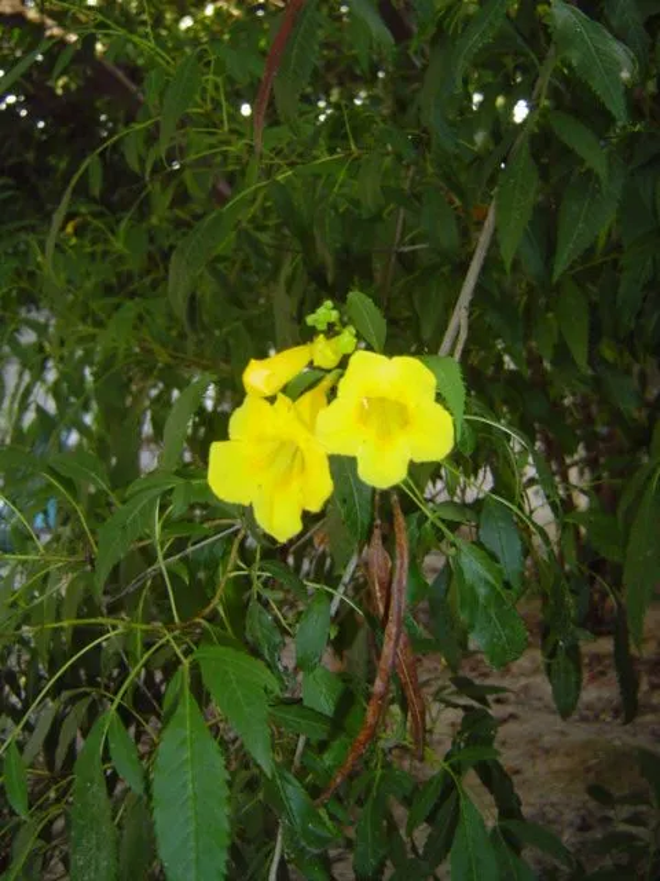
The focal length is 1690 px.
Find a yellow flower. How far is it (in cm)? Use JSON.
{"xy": [274, 461], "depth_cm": 69.8}
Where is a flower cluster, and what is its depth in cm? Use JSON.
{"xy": [323, 430], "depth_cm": 66.1}
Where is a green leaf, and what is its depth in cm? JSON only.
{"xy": [92, 815], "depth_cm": 69.0}
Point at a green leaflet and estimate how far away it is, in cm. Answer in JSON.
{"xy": [516, 201], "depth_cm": 83.4}
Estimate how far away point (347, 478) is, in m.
0.696
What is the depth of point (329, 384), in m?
0.692
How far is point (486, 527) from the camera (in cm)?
79.5
